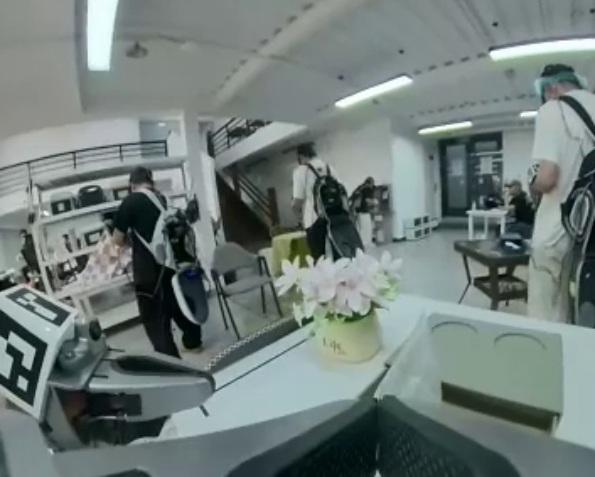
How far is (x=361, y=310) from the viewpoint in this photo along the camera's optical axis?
36.5cm

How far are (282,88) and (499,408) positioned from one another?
4021 millimetres

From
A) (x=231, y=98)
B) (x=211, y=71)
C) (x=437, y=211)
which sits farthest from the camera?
(x=437, y=211)

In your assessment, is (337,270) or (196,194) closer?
(337,270)

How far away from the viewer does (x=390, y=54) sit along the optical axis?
105.97 inches

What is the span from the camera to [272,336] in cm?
53.3

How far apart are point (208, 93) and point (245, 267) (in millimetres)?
2666

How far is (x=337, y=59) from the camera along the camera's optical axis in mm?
2858

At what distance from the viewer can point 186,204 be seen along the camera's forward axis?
372.2cm

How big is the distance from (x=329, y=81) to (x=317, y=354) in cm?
376.1

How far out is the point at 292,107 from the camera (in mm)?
4109

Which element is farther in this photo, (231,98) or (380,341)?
(231,98)

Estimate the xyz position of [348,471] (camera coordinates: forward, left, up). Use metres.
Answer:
(0.068, -0.012, -0.082)

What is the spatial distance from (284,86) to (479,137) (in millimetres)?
3768

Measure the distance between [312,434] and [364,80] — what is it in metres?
4.144

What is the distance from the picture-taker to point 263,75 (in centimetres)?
308.2

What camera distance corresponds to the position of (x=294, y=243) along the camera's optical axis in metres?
2.907

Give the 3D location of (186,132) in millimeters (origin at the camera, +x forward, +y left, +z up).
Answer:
(3685, 1624, 1506)

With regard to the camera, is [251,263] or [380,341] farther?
[251,263]

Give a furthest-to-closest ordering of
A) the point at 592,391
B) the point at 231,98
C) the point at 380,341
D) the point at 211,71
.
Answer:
the point at 231,98
the point at 211,71
the point at 380,341
the point at 592,391

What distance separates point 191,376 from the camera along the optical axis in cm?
20.6

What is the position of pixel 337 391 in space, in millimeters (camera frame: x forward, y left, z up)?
(342, -50, -230)

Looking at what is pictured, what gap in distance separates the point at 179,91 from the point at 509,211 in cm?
476.5
